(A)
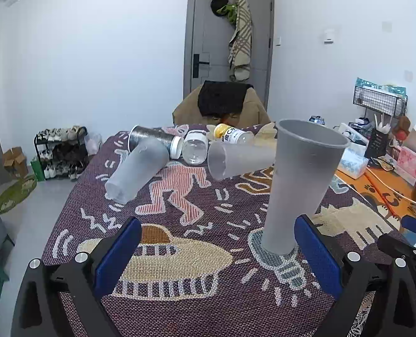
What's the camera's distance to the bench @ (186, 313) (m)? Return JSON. {"estimate_m": 0.18}
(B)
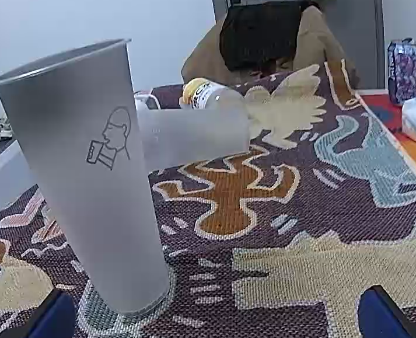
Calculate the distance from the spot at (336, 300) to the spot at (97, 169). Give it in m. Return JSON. {"estimate_m": 0.18}
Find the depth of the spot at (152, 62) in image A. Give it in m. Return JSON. {"estimate_m": 1.53}
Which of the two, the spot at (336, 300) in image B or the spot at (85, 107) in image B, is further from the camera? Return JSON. {"estimate": "spot at (336, 300) in image B"}
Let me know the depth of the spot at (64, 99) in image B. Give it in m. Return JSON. {"estimate_m": 0.16}
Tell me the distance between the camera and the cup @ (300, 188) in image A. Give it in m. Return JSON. {"estimate_m": 0.18}
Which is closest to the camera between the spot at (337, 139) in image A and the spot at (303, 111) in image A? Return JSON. {"estimate": "spot at (337, 139) in image A"}
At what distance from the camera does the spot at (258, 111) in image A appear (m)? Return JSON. {"estimate_m": 1.00}
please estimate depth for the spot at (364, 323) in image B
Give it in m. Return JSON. {"estimate_m": 0.10}
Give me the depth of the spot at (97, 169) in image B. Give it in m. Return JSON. {"estimate_m": 0.19}
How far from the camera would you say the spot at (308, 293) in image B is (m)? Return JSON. {"estimate_m": 0.24}
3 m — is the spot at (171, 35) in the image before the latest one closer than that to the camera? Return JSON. {"estimate": true}
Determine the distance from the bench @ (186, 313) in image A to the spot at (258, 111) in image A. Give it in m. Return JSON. {"estimate_m": 1.00}
